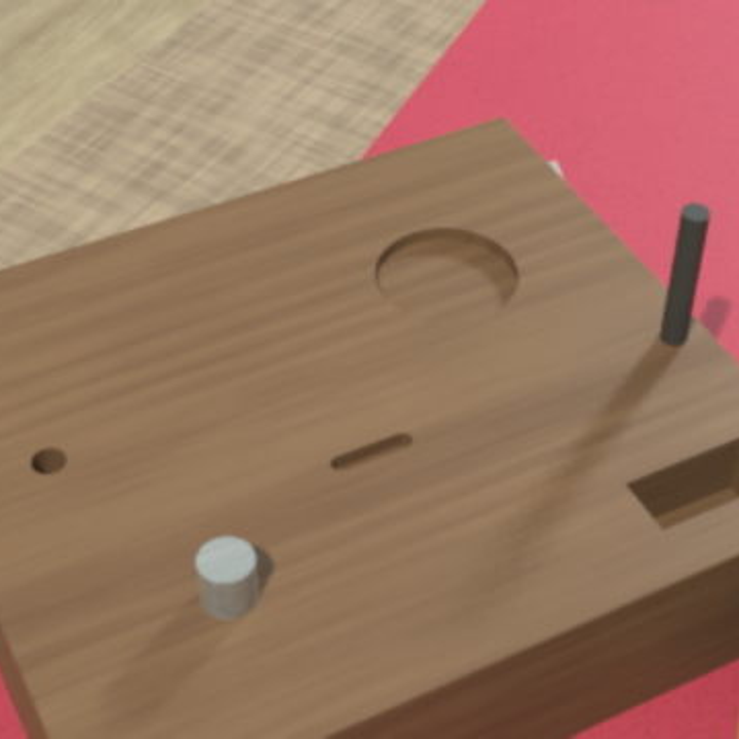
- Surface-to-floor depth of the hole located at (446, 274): 4 mm
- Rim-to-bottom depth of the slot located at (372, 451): 5 mm
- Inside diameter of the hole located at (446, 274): 42 mm
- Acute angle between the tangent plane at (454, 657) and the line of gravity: 90 deg
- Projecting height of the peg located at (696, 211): 46 mm
